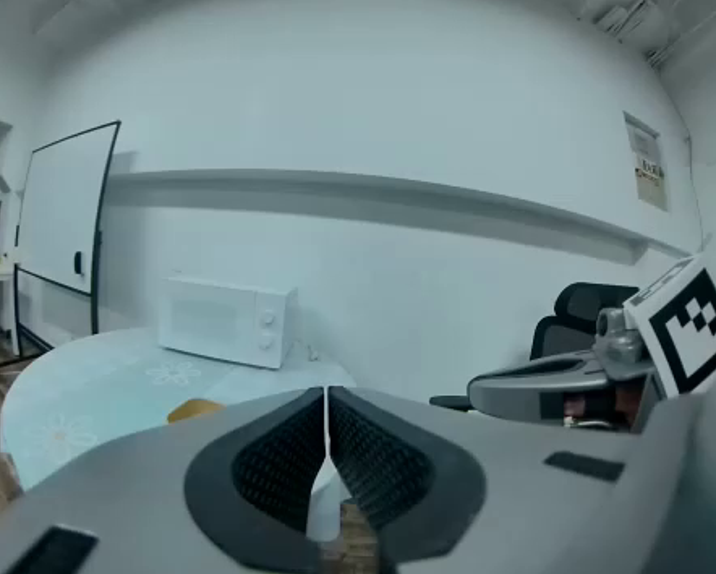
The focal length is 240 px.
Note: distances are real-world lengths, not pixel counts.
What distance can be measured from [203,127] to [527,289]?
1714 millimetres

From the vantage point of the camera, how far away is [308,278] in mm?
1075

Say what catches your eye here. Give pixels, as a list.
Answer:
- whiteboard (67, 231)
- container (195, 411)

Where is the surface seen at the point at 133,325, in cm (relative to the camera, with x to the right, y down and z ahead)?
(-132.5, 25.6, 109.9)

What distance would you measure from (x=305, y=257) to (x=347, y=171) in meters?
0.414

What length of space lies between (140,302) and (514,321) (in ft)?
6.542

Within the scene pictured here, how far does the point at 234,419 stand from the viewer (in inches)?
2.99

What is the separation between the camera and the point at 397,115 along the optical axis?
0.880 meters

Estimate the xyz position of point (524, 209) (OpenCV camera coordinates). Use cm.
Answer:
(78.0, -34.1, 102.3)

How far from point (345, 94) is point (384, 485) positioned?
3.901 ft

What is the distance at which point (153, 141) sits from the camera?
2.833 ft

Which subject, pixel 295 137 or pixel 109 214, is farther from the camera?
pixel 109 214

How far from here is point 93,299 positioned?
766 millimetres

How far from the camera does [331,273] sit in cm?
107.3

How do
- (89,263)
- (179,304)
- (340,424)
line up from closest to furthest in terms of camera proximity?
1. (340,424)
2. (179,304)
3. (89,263)

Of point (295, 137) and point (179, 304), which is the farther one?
point (295, 137)

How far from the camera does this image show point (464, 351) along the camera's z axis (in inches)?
43.42

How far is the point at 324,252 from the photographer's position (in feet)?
3.500
